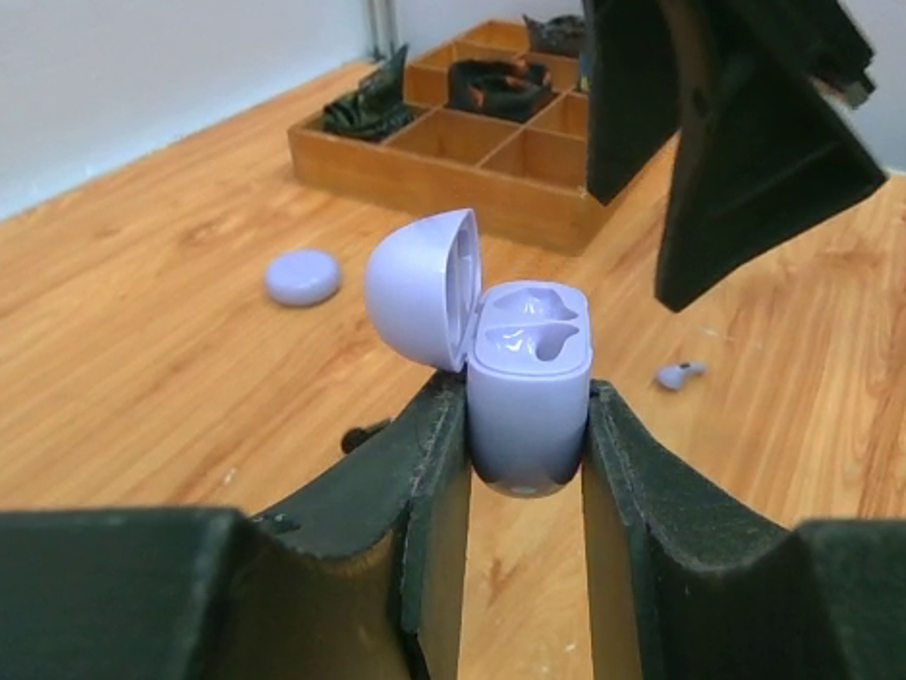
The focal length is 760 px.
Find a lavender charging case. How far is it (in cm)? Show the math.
Pixel: (522, 337)
Edge pixels: (416, 223), (581, 454)
Span in pixels = sqrt((581 - 416)^2 + (454 - 223)^2) = 284 px
Actual span: about 4.8 cm
Distance = focal length * actual span / span in pixels = 760 * 4.8 / 284 = 12.8 cm
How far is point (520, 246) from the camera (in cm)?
55.9
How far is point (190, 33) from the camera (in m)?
0.723
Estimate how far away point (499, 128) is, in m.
0.622
